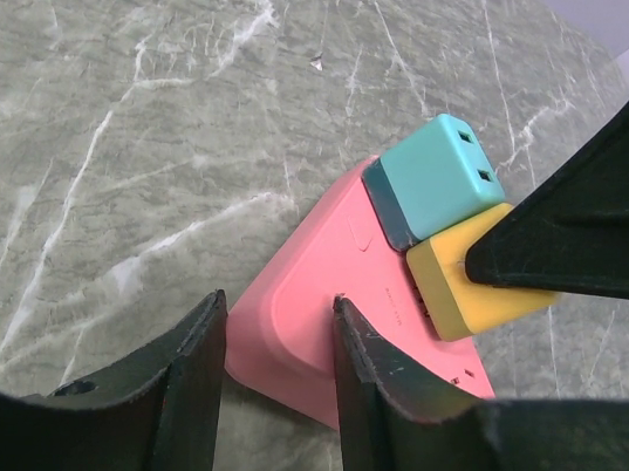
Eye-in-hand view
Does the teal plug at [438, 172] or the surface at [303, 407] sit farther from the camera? teal plug at [438, 172]
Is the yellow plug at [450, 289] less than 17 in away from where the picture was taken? Yes.
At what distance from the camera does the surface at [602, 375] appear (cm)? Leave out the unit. 31.3
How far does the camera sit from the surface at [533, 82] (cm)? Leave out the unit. 48.4
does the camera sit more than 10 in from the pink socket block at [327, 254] No.
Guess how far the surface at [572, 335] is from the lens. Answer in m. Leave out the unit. 0.313
